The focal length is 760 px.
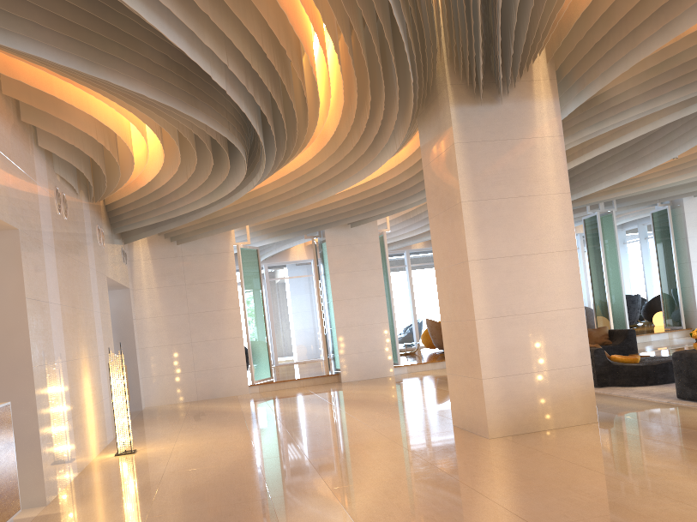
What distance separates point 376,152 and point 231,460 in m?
4.54

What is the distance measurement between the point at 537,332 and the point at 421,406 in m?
3.59

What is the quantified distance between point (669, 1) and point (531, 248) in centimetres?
275

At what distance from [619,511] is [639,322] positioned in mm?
21065

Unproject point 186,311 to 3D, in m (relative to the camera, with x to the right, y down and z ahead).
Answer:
(-3.62, 1.14, 17.07)

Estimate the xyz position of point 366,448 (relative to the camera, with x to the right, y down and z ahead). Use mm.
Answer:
(194, 2026, 8116)

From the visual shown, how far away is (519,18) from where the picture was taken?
271 inches

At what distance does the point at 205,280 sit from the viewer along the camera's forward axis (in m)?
17.2

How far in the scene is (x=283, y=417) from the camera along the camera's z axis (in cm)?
1181

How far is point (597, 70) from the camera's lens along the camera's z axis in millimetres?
7807

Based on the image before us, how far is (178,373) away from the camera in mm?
16906

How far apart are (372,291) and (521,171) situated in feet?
31.6

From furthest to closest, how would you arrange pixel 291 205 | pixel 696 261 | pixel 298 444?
pixel 696 261, pixel 291 205, pixel 298 444

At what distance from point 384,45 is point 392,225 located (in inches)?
444

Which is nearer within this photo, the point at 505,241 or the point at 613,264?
the point at 505,241

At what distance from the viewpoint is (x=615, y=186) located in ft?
55.8

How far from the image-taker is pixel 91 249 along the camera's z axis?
456 inches

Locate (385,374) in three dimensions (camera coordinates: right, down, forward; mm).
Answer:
(850, 2611, 17410)

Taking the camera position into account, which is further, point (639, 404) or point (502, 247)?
point (639, 404)

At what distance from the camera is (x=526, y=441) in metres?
7.41

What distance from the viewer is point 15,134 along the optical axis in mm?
7608

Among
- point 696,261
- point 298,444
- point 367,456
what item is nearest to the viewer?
point 367,456

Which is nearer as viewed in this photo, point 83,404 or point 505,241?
point 505,241
